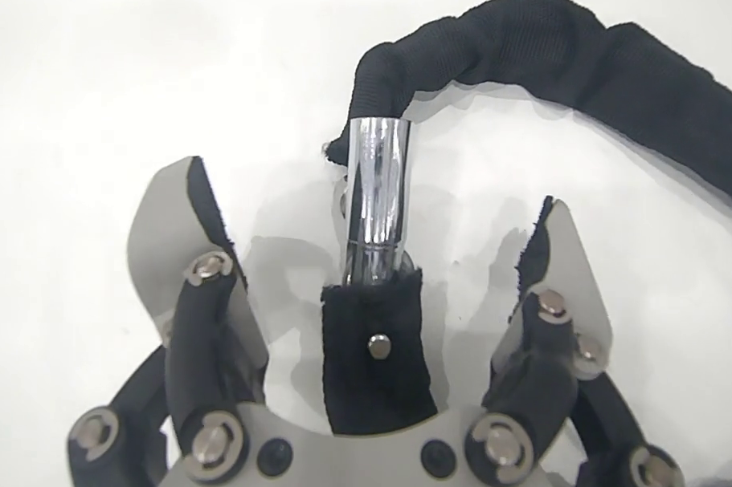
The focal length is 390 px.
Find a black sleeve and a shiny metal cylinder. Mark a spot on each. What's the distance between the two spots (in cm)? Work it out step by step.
Black sleeve: pixel (700, 123), depth ≈ 12.0 cm
Shiny metal cylinder: pixel (378, 141), depth ≈ 10.5 cm
Gap in the image plane ≈ 10.6 cm
Depth gap = 12.0 − 10.5 = 1.5 cm
Straight-line distance = √(gap in the image plane² + depth gap²) = √(10.6² + 1.5²) = 10.7 cm
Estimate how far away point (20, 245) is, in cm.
15.3
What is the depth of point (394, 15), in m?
0.17
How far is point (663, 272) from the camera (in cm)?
12.6
